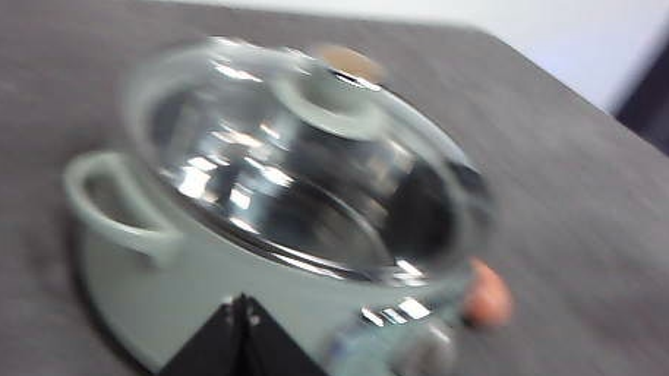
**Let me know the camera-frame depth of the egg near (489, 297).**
52.0 centimetres

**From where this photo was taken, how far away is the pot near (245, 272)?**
32.0 centimetres

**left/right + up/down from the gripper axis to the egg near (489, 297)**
right by 19.4 centimetres, down by 19.1 centimetres

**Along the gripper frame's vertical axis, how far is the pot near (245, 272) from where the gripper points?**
down by 8.0 centimetres

